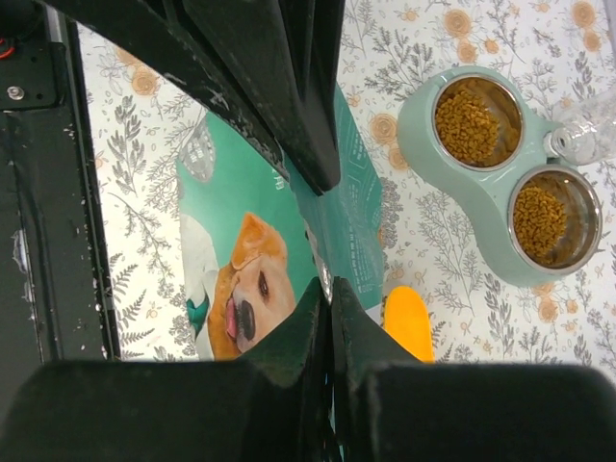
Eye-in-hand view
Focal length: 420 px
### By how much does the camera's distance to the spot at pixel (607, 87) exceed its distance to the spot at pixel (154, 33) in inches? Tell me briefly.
Looks like 18.8 inches.

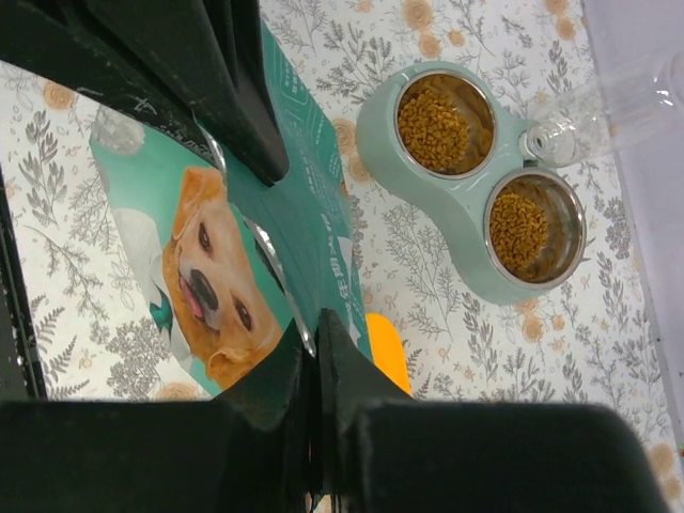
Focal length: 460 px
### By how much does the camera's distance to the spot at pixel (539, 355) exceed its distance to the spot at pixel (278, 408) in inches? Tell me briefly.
Looks like 19.5 inches.

